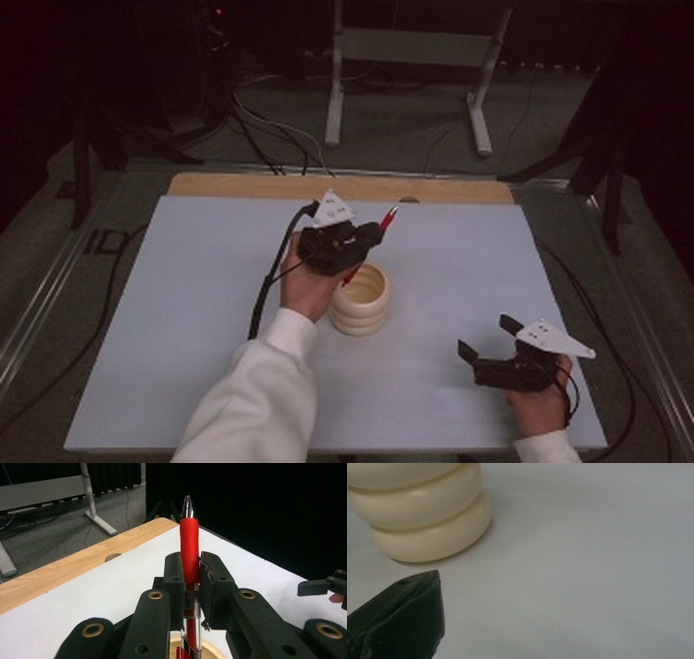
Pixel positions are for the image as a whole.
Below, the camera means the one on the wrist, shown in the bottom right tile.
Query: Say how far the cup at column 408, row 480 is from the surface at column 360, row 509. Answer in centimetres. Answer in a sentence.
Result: The straight-line distance between the cup at column 408, row 480 and the surface at column 360, row 509 is 4.9 centimetres.
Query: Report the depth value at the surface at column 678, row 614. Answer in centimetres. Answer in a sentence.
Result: The camera is separated from the surface at column 678, row 614 by 16.4 centimetres.
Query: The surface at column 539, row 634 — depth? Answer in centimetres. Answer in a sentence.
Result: The surface at column 539, row 634 is at a depth of 17.3 centimetres.
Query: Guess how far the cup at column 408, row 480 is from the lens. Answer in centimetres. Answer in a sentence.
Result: The distance between the lens and the cup at column 408, row 480 is 19.5 centimetres.
